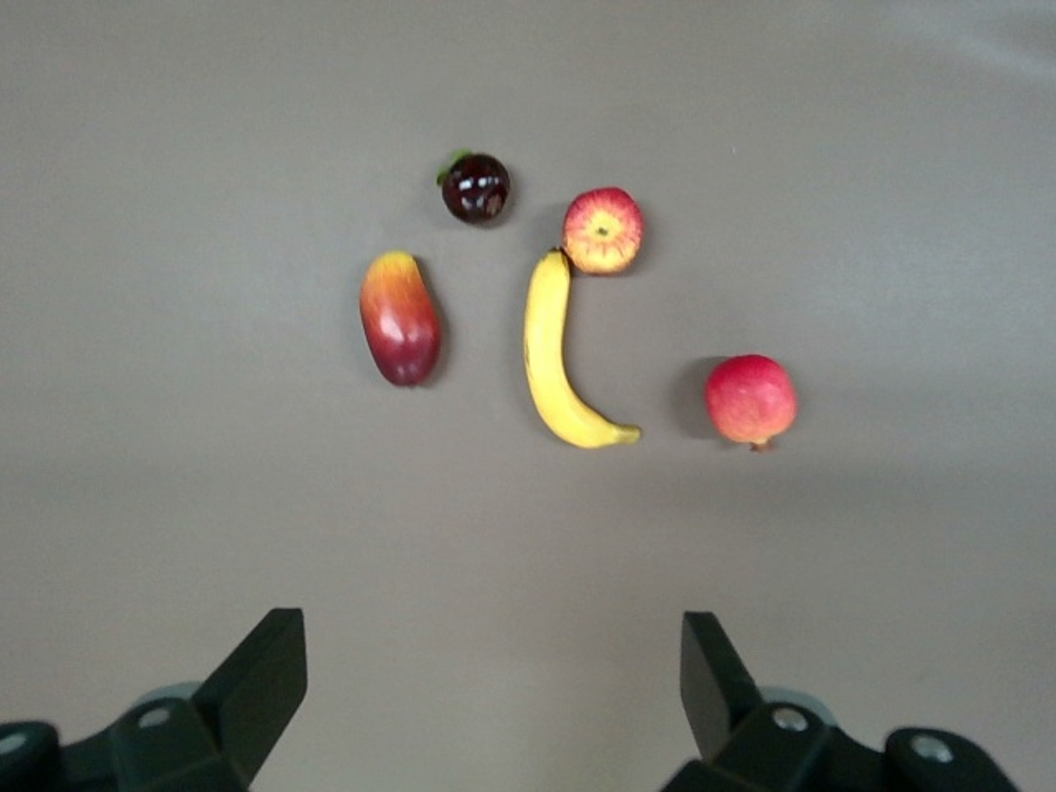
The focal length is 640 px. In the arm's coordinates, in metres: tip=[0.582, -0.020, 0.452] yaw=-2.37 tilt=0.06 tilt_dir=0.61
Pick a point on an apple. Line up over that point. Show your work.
Apple: pixel (603, 218)
Spot straight below the gripper: (549, 433)
Gap right in the picture ≈ 0.050 m
Gap up in the picture ≈ 0.185 m
Picture right, in the arm's axes = (cos(yaw), sin(yaw)) = (cos(-2.37), sin(-2.37)) = (-0.717, -0.697)
Picture up, in the arm's axes = (-sin(yaw), cos(yaw)) = (0.697, -0.717)
Move = gap right × picture right + gap up × picture up = 0.050 × (-0.717, -0.697) + 0.185 × (0.697, -0.717) = (0.093, -0.167) m
Target = tip + move = (0.582, -0.020) + (0.093, -0.167) = (0.675, -0.187) m
Distance to move = √(0.093² + (-0.167)²) = 0.191 m
Lined up to begin with (within 0.02 m)? 0.191 ≥ 0.02, so no
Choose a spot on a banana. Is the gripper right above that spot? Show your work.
Banana: pixel (570, 419)
Spot straight below the gripper: (549, 433)
Gap right in the picture ≈ 0.020 m
Gap up in the picture ≈ 0.013 m
Picture right, in the arm's axes = (cos(yaw), sin(yaw)) = (cos(-2.37), sin(-2.37)) = (-0.717, -0.697)
Picture up, in the arm's axes = (-sin(yaw), cos(yaw)) = (0.697, -0.717)
Move = gap right × picture right + gap up × picture up = 0.020 × (-0.717, -0.697) + 0.013 × (0.697, -0.717) = (-0.005, -0.023) m
Target = tip + move = (0.582, -0.020) + (-0.005, -0.023) = (0.577, -0.043) m
Distance to move = √((-0.005)² + (-0.023)²) = 0.024 m
Lined up (within 0.02 m)? 0.024 ≥ 0.02, so no
